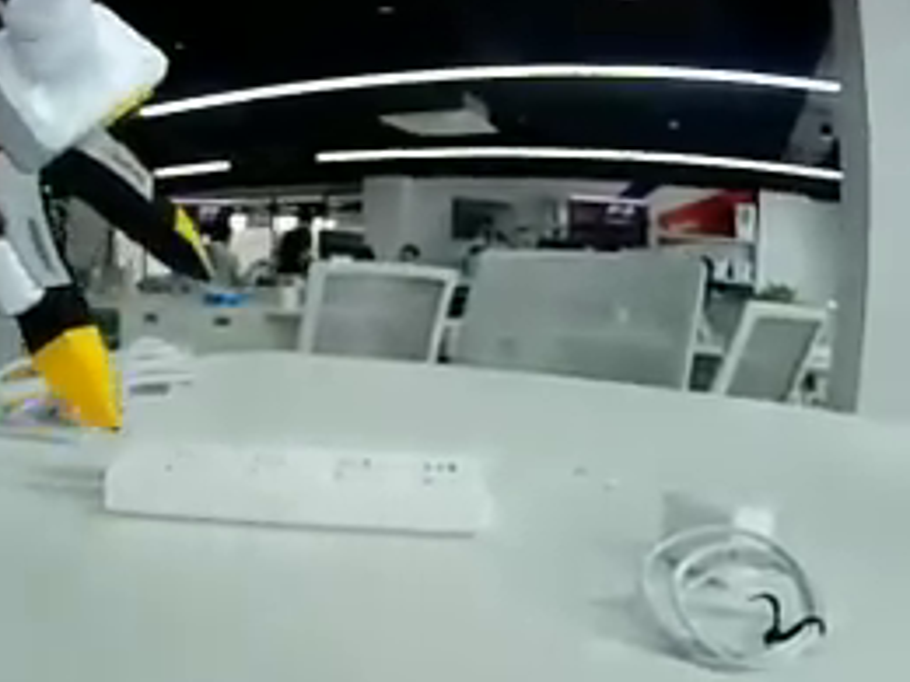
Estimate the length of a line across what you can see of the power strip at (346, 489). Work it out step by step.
Actual size ~ 20.0 cm
Opposite edges: (106, 476), (487, 497)
Apparent size = sqrt((487 - 106)**2 + (497 - 476)**2) = 382 px
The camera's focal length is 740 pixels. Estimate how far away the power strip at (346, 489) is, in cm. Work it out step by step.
Distance = focal length * actual size / apparent size = 740 * 20.0 / 382 = 38.7 cm
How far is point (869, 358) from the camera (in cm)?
205.0
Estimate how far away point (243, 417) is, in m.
0.674
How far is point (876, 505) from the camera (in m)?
0.457
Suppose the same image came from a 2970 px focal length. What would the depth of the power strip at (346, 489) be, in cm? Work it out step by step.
Distance = focal length * actual size / apparent size = 2970 * 20.0 / 382 = 155.5 cm
